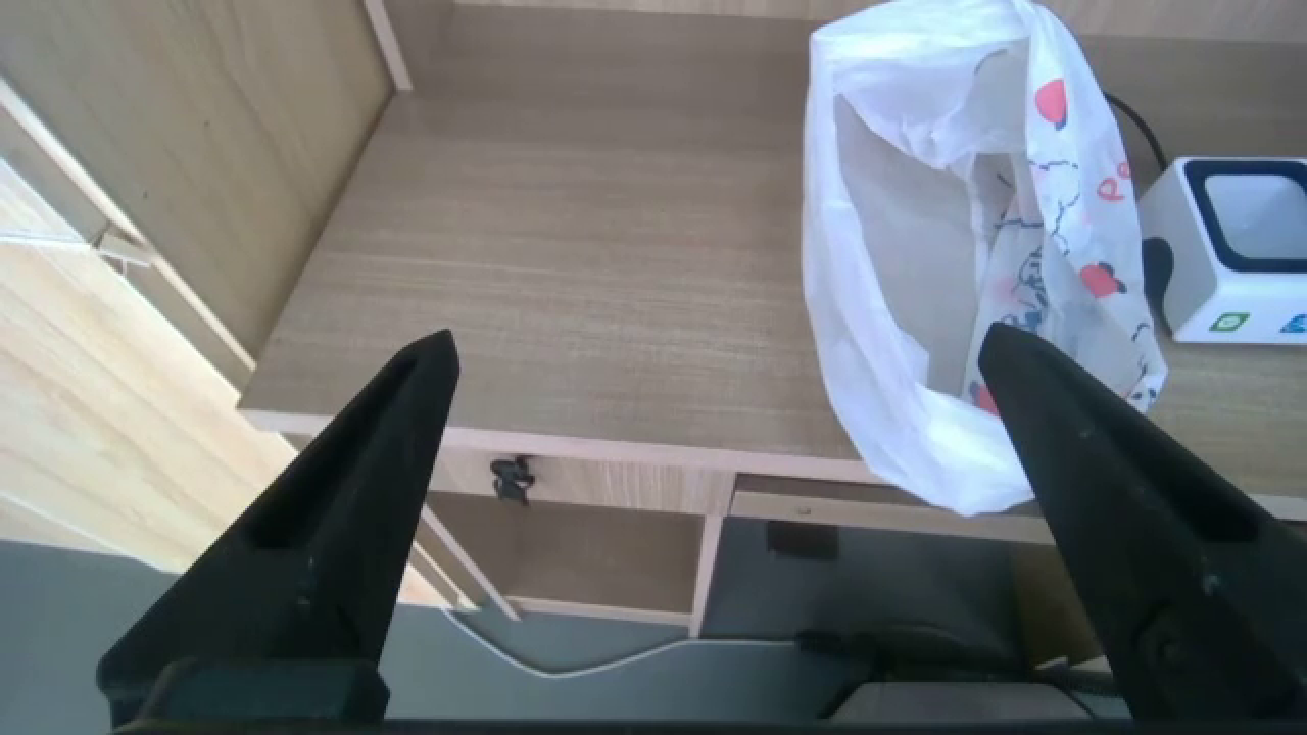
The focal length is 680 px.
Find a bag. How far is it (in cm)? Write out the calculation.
Position in the image: (960, 243)
Edges: (803, 282), (1138, 221)
Span in the image = √((1138 - 803)² + (282 - 221)²) = 341 px
Actual span ≈ 21.6 cm
Depth = focal length · actual span / span in the image = 680 · 21.6 / 341 = 43.1 cm
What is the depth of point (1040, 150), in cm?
43.1
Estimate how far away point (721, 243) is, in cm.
48.2
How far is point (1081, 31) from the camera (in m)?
0.628
